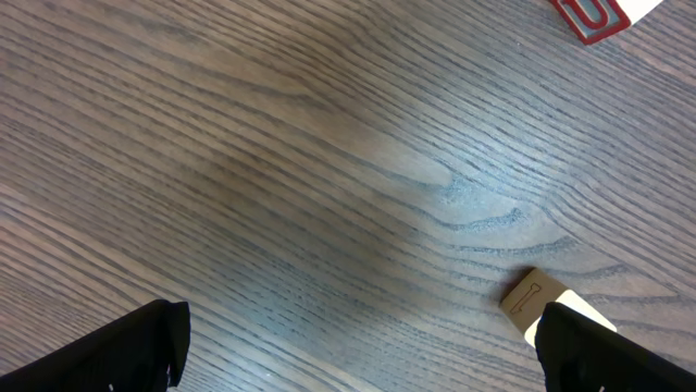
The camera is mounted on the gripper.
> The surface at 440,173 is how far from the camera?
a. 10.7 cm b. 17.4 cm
b
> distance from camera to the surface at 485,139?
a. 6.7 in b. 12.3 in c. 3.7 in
a
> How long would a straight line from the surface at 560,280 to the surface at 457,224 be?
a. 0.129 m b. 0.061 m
b
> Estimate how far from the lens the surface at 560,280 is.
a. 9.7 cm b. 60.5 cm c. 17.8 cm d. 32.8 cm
c
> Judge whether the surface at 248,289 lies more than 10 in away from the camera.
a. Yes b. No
b
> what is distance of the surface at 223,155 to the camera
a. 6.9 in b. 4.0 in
a
